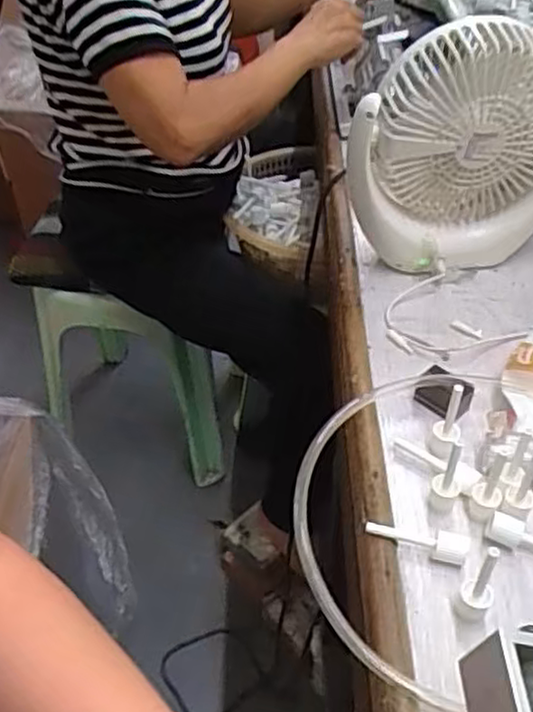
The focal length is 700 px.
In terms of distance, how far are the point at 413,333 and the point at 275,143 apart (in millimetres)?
663

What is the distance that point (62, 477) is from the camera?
913 mm

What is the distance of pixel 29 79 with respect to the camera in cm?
170.8

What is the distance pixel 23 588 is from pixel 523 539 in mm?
301

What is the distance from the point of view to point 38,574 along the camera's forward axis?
1.099ft

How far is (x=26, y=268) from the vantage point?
44.01 inches

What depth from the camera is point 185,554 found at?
1265 mm

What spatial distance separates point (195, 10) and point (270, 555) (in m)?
0.811

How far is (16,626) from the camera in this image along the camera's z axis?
0.301 m

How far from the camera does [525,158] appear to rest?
23.67 inches

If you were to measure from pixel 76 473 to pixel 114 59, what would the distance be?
0.497 metres

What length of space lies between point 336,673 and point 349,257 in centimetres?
58.6

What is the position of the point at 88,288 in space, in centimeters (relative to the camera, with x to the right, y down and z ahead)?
(-27.2, -10.3, 108.7)

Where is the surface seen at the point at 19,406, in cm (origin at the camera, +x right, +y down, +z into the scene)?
(-30.6, 6.4, 88.3)

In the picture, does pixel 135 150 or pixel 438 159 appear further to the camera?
pixel 135 150

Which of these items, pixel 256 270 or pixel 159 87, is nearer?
pixel 159 87

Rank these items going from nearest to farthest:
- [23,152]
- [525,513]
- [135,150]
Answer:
[525,513] < [135,150] < [23,152]

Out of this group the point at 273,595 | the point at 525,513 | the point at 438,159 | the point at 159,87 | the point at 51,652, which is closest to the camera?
the point at 51,652

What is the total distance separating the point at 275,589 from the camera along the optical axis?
44.90 inches

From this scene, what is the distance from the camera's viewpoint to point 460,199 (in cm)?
64.0

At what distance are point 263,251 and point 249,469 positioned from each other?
0.502 m

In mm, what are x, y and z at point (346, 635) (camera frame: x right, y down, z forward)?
(44, 154, 379)

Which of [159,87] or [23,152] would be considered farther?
[23,152]
